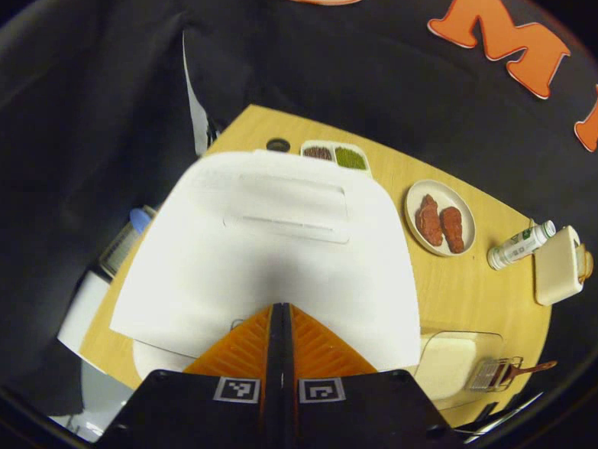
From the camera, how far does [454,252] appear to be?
0.463 m

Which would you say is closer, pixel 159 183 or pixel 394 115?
pixel 394 115

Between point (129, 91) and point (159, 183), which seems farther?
point (159, 183)

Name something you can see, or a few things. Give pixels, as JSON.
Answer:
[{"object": "white toaster", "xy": [558, 275]}, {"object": "white rice cooker", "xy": [279, 256]}, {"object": "wire chopstick holder", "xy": [492, 374]}]

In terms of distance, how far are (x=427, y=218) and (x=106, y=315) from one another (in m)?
0.662

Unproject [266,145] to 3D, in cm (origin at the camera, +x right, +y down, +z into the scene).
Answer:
(-7.9, -22.2, 57.4)

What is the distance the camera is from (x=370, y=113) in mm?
561

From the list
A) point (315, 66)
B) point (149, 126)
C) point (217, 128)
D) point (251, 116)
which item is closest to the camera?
point (315, 66)

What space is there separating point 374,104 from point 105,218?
1.040 metres

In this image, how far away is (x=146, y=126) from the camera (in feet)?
2.327

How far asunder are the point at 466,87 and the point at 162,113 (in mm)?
996

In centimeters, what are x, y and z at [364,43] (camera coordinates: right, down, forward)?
(16.1, -45.5, 39.1)

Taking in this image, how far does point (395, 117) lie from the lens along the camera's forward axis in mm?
536

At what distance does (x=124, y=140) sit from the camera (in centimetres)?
64.1

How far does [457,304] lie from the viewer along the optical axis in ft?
1.422

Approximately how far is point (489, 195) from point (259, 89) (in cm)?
83.6

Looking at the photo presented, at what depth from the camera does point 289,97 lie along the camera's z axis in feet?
2.047

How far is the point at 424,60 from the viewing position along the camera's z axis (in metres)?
0.362
